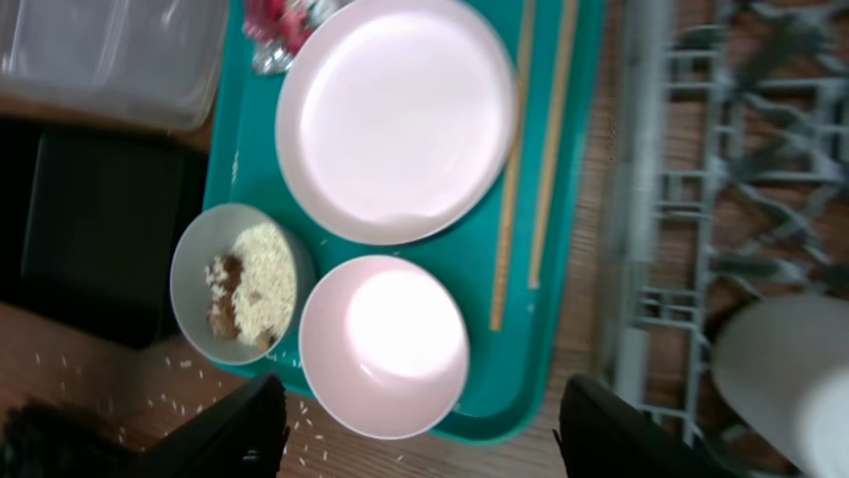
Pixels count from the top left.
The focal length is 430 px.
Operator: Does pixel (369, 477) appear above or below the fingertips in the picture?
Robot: Below.
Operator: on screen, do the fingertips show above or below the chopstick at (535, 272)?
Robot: Below.
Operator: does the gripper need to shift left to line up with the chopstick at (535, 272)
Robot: No.
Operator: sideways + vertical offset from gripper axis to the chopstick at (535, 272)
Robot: 77 mm to the right / 72 mm down.
